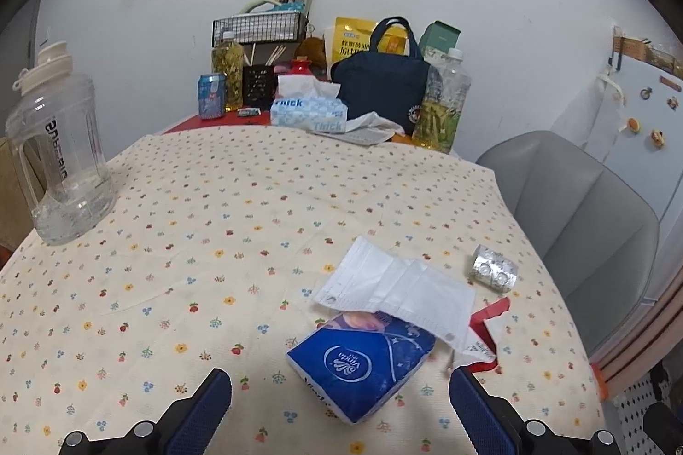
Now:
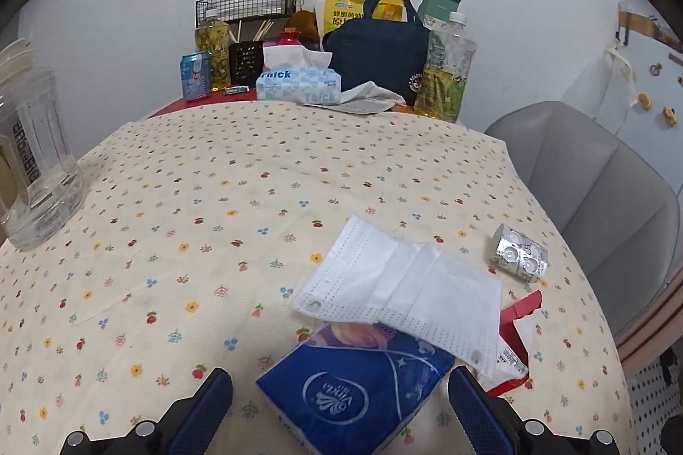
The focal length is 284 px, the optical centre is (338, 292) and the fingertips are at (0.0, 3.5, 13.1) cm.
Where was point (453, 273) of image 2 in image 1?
[436, 282]
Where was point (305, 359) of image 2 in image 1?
[324, 337]
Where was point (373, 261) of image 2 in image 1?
[374, 271]
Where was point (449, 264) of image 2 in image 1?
[433, 276]
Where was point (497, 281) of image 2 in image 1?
[472, 290]
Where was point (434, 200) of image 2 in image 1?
[424, 224]
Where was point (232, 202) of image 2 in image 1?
[256, 219]
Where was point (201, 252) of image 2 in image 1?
[235, 258]
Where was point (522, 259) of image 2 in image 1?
[494, 273]
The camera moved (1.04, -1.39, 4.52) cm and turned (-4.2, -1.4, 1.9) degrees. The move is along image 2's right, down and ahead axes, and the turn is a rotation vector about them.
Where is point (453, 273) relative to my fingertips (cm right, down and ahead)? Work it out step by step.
Same point in image 1: (436, 282)
Lens distortion: small
Without the rotation = (436, 282) rotated by (4.2, 1.4, -1.9) degrees = (444, 257)
Disparity in y = 257 - 273 = -16 px
Pixels from centre = 257 - 292 = -35 px
Depth = (focal length * move down - pixels from centre * move ahead) / disparity = (284 * (-1.39) - (-35) * 4.52) / (-16) = (-394.76 - (-158.2)) / (-16) = -236.56 / (-16) = 14.8 cm
Right of the camera ~ 6.4 cm
Down from the camera ~ -1.0 cm
From the fingertips = (right, down, depth) - fingertips = (6.4, -1.0, 14.8) - (0.0, 3.5, 13.1) = (6.4, -4.5, 1.7) cm
Would closing now pinch that exact spot? no
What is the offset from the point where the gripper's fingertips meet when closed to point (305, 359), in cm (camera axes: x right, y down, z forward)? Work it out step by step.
Same point in image 1: (324, 337)
Lens distortion: small
Without the rotation = (324, 337) rotated by (4.2, 1.4, -1.9) degrees = (332, 316)
Disparity in y = 316 - 359 = -43 px
Pixels from centre = 316 - 292 = 24 px
Depth = (focal length * move down - pixels from centre * move ahead) / disparity = (284 * (-1.39) - 24 * 4.52) / (-43) = (-394.76 - 108.48) / (-43) = -503.24 / (-43) = 11.7 cm
Right of the camera = (x - centre x) * depth / focal length = (305 - 338) * 11.7 / 284 = -1.4 cm
Down from the camera = (y - centre y) * depth / focal length = (359 - 292) * 11.7 / 284 = 2.8 cm
From the fingertips = (right, down, depth) - fingertips = (-1.4, 2.8, 11.7) - (0.0, 3.5, 13.1) = (-1.4, -0.7, -1.4) cm
Would closing now pinch that exact spot? yes
